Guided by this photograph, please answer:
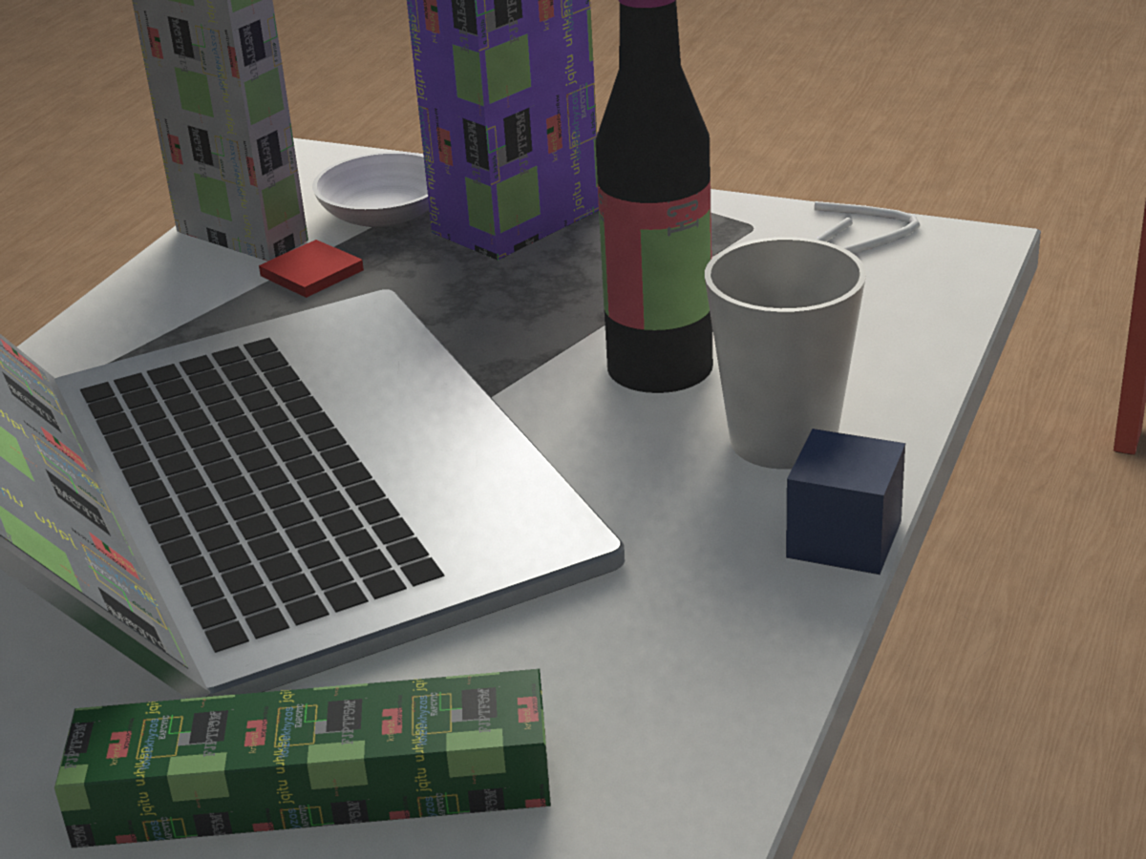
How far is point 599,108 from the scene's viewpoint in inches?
147.22

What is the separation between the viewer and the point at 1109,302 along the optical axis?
114.97 inches

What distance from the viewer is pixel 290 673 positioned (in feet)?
2.570

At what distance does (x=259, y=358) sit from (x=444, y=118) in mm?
203

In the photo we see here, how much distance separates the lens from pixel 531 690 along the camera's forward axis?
723 mm

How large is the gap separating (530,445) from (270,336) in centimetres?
20.1

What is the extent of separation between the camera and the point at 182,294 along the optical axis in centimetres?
111.1

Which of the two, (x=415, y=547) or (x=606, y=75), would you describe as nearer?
(x=415, y=547)

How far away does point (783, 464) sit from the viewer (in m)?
0.908

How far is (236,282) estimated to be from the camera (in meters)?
1.121

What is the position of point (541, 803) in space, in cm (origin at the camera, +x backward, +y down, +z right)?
(-71.3, 15.0, -1.3)

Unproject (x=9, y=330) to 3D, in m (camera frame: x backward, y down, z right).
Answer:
(-3.047, -0.170, -0.967)

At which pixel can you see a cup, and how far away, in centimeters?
[783, 347], 86.1 centimeters

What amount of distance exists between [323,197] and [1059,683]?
131.4 cm

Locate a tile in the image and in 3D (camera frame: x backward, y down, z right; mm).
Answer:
(310,268), at (-1113, -101, -164)

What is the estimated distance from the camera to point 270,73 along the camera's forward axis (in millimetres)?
1094

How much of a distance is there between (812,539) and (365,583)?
0.689 feet

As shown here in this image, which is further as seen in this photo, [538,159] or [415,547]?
[538,159]

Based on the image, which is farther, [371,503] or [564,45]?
[564,45]
